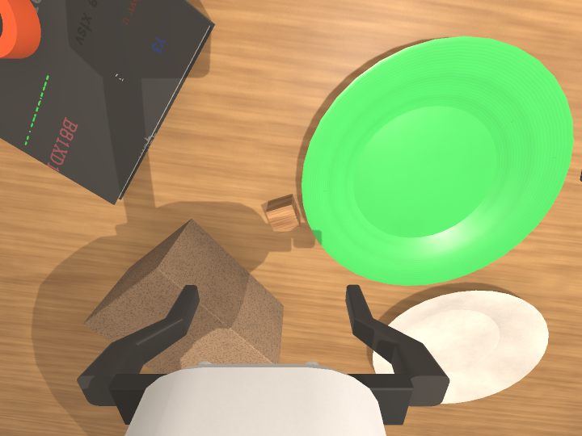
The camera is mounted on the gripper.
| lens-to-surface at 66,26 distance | 19.7 cm. |
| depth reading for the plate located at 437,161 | 23.8 cm. |
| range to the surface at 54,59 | 20.7 cm. |
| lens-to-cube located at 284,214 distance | 24.5 cm. |
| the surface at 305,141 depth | 23.9 cm. |
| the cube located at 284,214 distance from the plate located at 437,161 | 13.0 cm. |
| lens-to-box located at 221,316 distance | 23.4 cm. |
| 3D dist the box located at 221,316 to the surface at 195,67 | 18.7 cm. |
